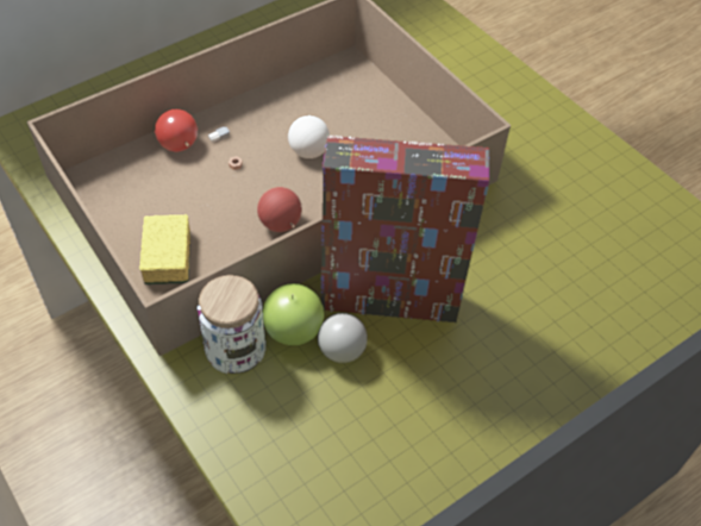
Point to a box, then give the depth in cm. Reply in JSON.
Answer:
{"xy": [399, 226], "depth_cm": 108.9}

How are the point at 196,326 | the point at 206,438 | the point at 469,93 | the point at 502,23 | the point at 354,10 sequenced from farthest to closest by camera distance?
the point at 502,23, the point at 354,10, the point at 469,93, the point at 196,326, the point at 206,438

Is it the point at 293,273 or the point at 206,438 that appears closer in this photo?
the point at 206,438

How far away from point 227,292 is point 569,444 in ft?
1.468

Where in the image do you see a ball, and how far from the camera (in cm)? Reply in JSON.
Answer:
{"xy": [343, 338], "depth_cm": 115.4}

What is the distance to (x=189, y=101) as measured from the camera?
57.31 inches

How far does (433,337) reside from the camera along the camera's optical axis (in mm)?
1230

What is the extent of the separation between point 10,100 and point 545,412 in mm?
1038

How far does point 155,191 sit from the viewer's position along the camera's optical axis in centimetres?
137.4

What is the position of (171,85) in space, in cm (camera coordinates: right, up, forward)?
(-28.8, 28.7, 140.7)

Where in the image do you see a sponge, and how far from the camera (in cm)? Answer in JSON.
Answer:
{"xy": [166, 250], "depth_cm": 125.5}

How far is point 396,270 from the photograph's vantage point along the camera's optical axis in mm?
1161

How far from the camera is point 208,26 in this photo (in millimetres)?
1683

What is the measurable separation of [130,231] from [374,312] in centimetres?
39.5

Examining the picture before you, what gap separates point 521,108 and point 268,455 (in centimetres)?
75.7

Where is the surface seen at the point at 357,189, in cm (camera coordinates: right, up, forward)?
(0.8, 8.6, 104.2)

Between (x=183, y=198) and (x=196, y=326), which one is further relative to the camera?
(x=183, y=198)

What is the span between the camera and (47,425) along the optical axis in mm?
1822

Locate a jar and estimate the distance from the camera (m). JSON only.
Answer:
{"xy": [232, 324], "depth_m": 1.088}

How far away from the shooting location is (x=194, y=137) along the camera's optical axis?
4.613 feet

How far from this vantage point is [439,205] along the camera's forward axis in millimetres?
1052
